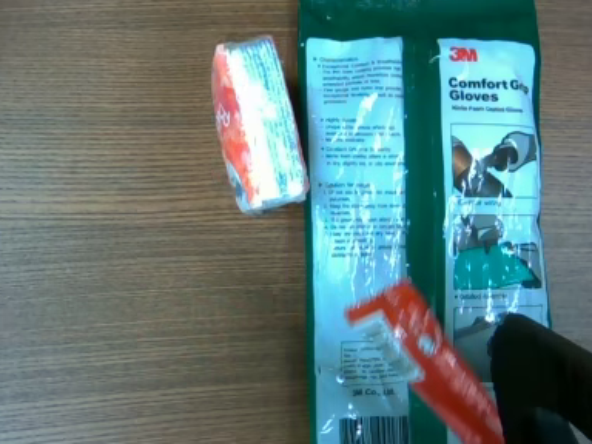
From the end effector fingertips to the pale green plastic packet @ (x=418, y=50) it is 21.9 centimetres.
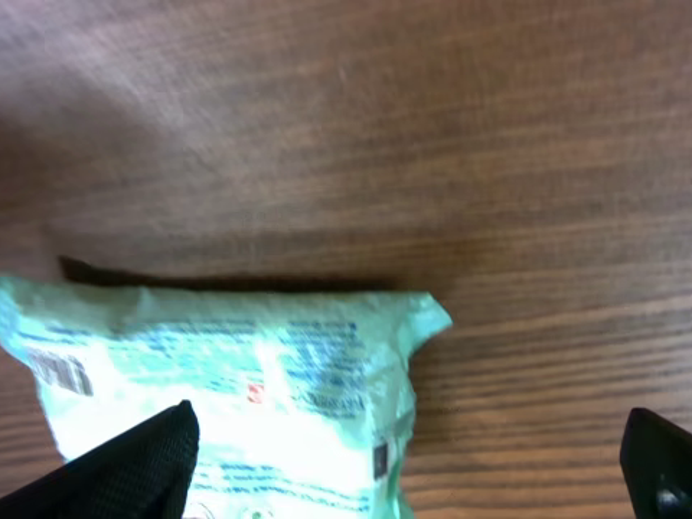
From the end effector fingertips to the wipes pack it is 3.8 centimetres.
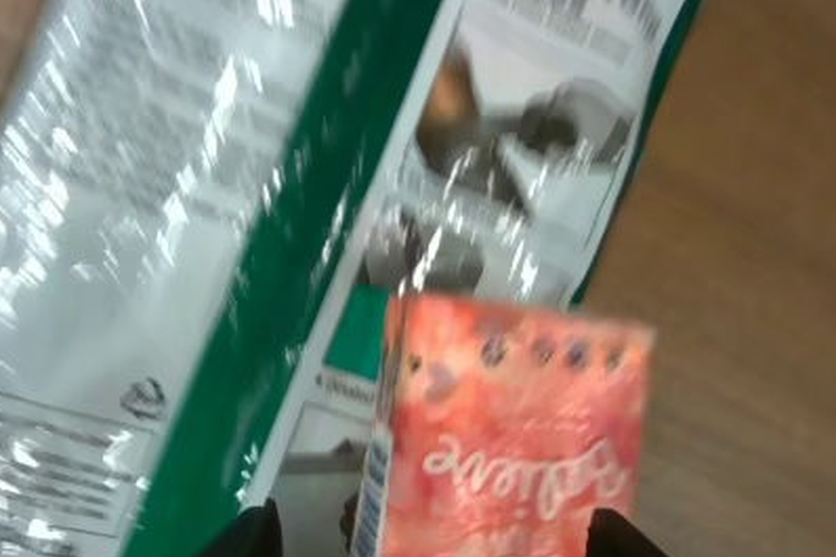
From the end effector fingertips to the red packet @ (x=507, y=446) it is 3.6 centimetres.
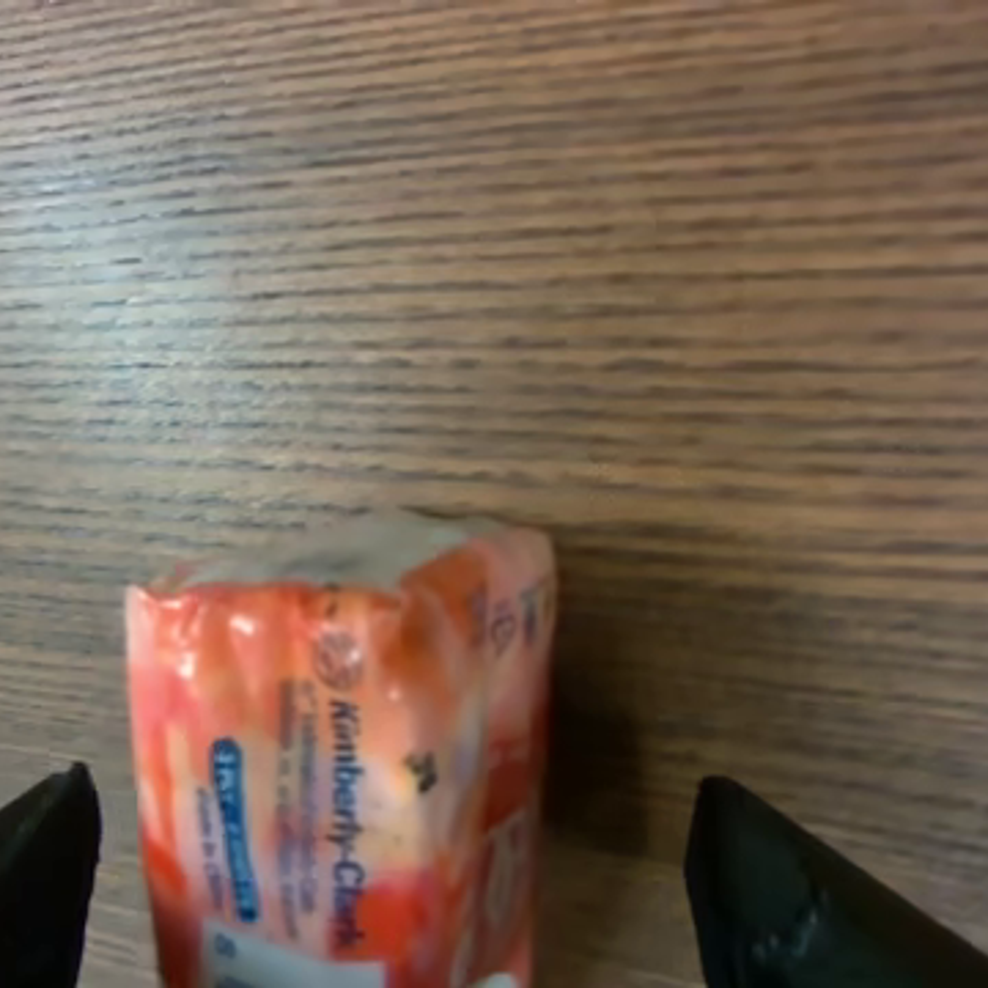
From the end effector fingertips to the small orange packet @ (x=336, y=657) it is 3.4 centimetres.
